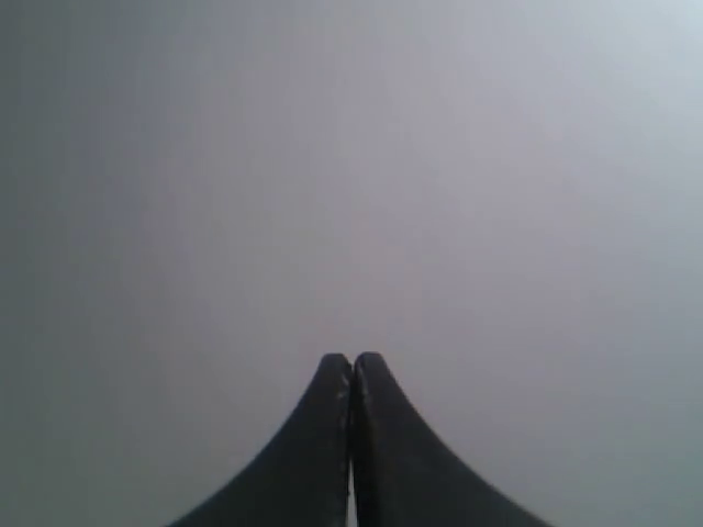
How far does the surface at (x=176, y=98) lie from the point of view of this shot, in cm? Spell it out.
forty-five centimetres
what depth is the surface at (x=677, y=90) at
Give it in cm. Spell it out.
forty-three centimetres
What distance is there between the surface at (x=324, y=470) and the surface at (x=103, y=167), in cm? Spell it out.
forty-four centimetres
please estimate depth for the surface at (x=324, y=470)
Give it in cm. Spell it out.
seven centimetres
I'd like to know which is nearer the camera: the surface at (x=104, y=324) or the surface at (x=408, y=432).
the surface at (x=408, y=432)
